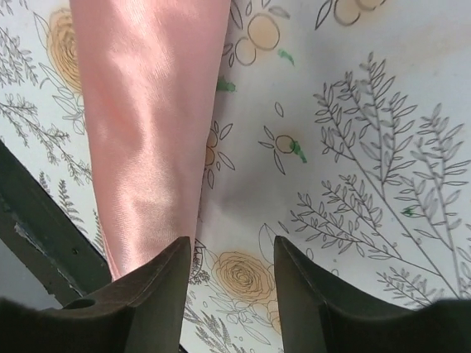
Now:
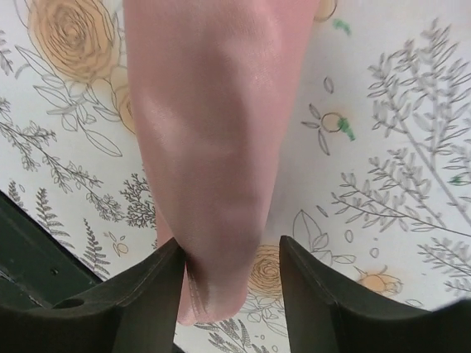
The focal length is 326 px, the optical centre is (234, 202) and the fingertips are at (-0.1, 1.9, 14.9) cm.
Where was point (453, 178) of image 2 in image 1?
[405, 209]
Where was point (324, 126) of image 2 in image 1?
[278, 146]
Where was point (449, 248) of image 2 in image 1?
[407, 280]
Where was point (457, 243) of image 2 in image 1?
[415, 276]
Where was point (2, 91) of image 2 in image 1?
[31, 98]
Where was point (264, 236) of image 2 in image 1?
[234, 243]
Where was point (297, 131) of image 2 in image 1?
[255, 149]
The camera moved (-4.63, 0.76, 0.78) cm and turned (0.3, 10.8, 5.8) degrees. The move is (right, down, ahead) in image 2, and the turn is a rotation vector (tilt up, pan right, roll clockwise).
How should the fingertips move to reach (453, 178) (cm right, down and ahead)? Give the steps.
Same point in image 1: (405, 209)
Lens distortion: small
With the camera's turn undone = (405, 209) rotated by (-0.3, -10.8, -5.8) degrees = (333, 197)
Shift in x = 333 − 453 = -120 px
Pixels from centre = 333 − 234 = 99 px
Depth = (focal length × move right − pixels from centre × move ahead) ÷ shift = (326 × (-4.63) − 99 × 0.78) ÷ (-120) = (-1509.38 − 77.22) ÷ (-120) = -1586.6 ÷ (-120) = 13.2 cm
Right of the camera = (x − centre x) × depth ÷ focal length = (453 − 234) × 13.2 ÷ 326 = 8.9 cm
Down from the camera = (y − centre y) × depth ÷ focal length = (178 − 202) × 13.2 ÷ 326 = -1.0 cm
From the fingertips = (right, down, depth) − fingertips = (8.9, -1.0, 13.2) − (-0.1, 1.9, 14.9) = (9.0, -2.9, -1.7) cm
Would closing now pinch that exact spot? no
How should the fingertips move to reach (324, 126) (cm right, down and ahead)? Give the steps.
Same point in image 1: (278, 146)
Lens distortion: small
With the camera's turn undone = (278, 146) rotated by (-0.3, -10.8, -5.8) degrees = (211, 147)
Shift in x = 211 − 324 = -113 px
Pixels from centre = 211 − 234 = -23 px
Depth = (focal length × move right − pixels from centre × move ahead) ÷ shift = (326 × (-4.63) − (-23) × 0.78) ÷ (-113) = (-1509.38 − (-17.94)) ÷ (-113) = -1491.44 ÷ (-113) = 13.2 cm
Right of the camera = (x − centre x) × depth ÷ focal length = (324 − 234) × 13.2 ÷ 326 = 3.6 cm
Down from the camera = (y − centre y) × depth ÷ focal length = (126 − 202) × 13.2 ÷ 326 = -3.1 cm
From the fingertips = (right, down, depth) − fingertips = (3.6, -3.1, 13.2) − (-0.1, 1.9, 14.9) = (3.7, -5.0, -1.7) cm
Would closing now pinch that exact spot? no
